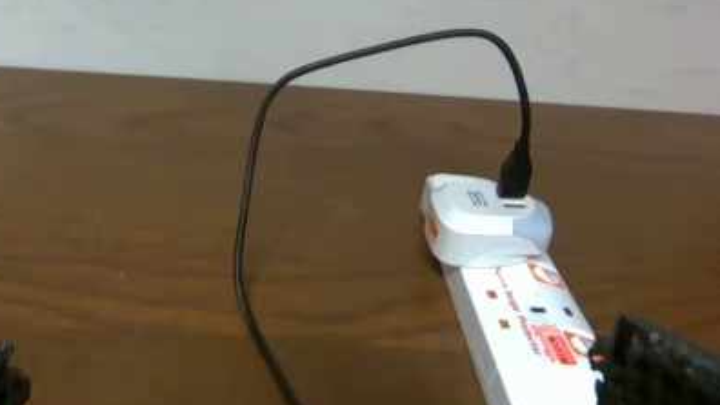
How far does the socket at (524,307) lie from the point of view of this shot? 32.9 cm.
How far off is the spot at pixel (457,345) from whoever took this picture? 33.3 cm.
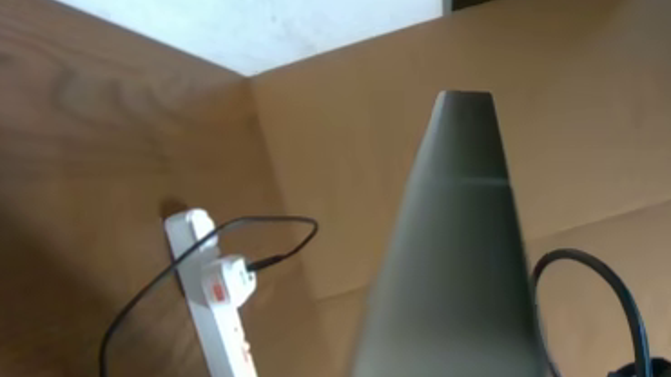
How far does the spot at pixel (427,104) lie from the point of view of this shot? 100.2 cm.
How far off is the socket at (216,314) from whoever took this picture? 63.2 cm.
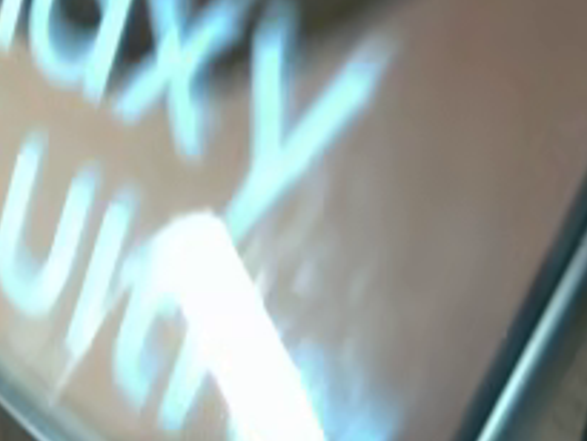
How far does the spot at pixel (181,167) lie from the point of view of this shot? 6.3 cm.
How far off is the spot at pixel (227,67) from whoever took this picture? 6.1 cm.
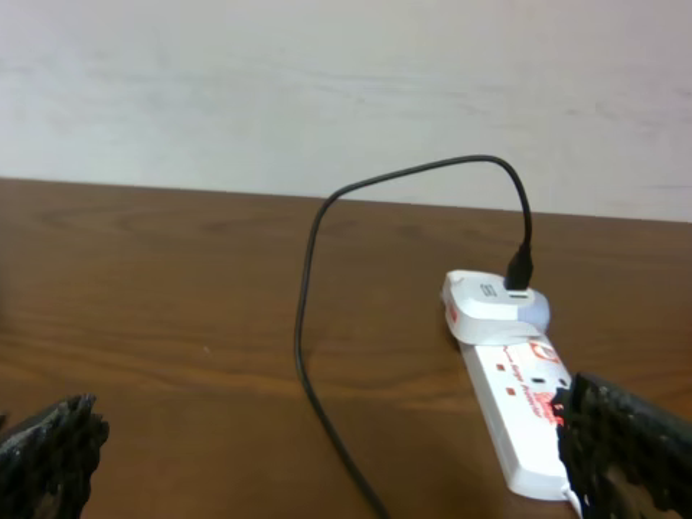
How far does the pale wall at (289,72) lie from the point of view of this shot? 53.7 cm.
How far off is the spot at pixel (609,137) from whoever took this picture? 58.9 cm.
